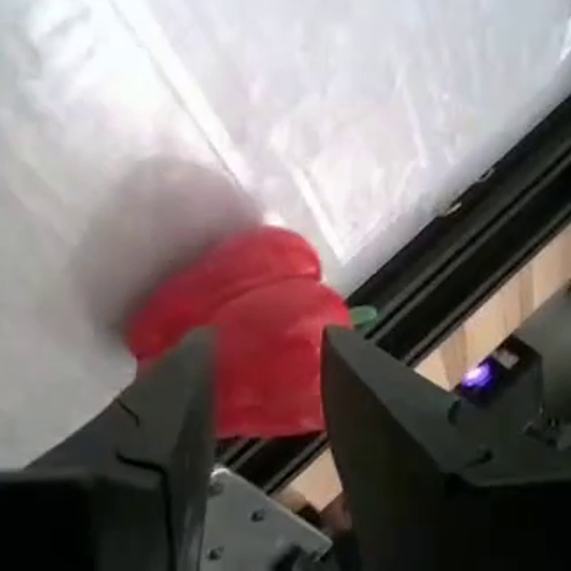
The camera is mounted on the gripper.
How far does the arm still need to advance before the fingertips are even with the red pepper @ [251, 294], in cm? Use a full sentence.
Along where the gripper points, the separation between its tips and the red pepper @ [251, 294] is 6.3cm.

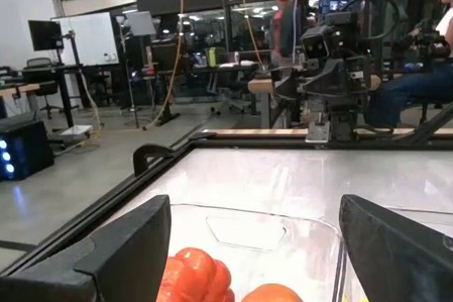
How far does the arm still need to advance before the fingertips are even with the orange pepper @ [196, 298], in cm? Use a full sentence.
Along where the gripper points, the separation between its tips and the orange pepper @ [196, 298] is 9.5cm.

